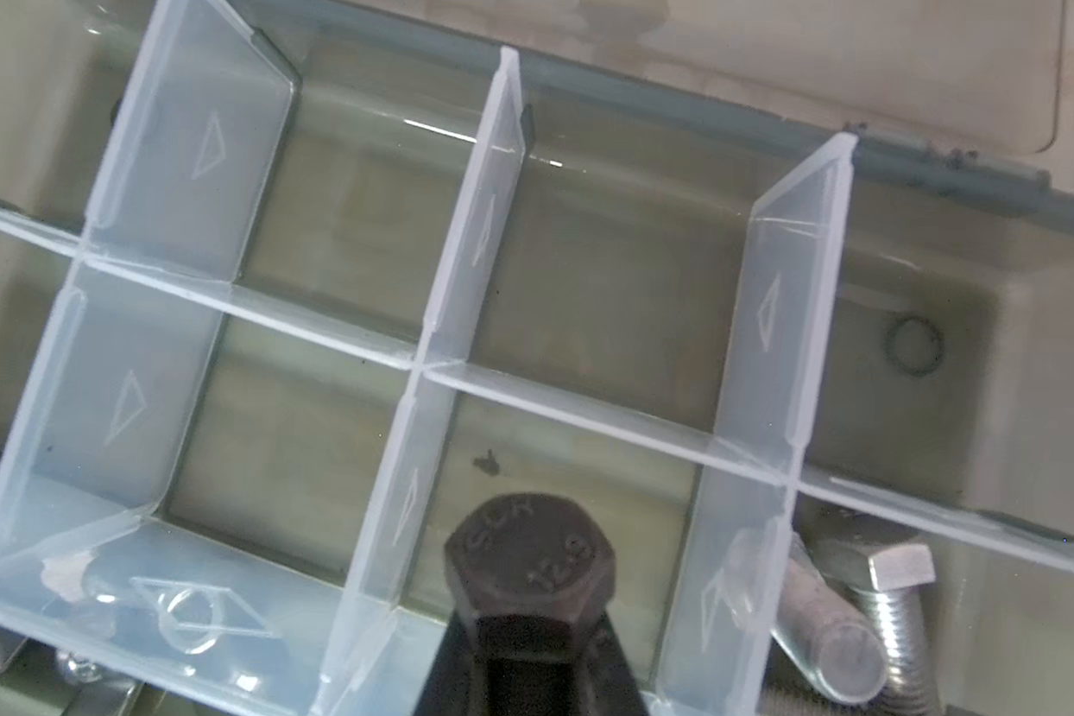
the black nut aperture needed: 2.3cm
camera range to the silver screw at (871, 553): 13.3cm
